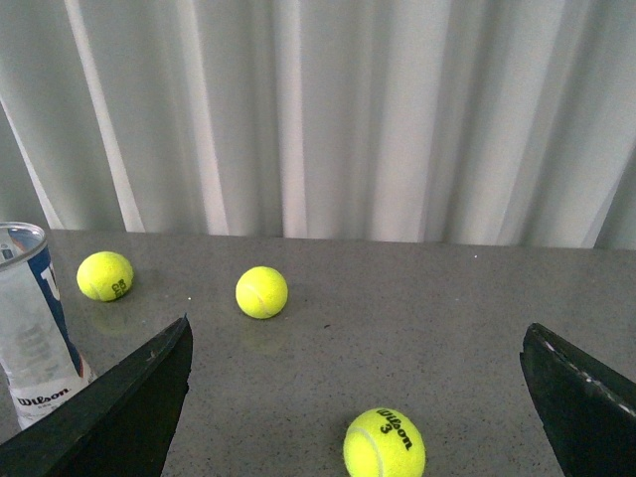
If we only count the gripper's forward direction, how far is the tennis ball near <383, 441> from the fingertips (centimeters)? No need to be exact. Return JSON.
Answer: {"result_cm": 12}
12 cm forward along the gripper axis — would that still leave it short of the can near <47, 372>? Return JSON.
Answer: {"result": true}
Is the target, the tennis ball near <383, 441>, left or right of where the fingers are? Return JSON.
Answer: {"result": "right"}
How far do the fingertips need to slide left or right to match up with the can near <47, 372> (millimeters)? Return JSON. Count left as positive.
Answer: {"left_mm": 236}
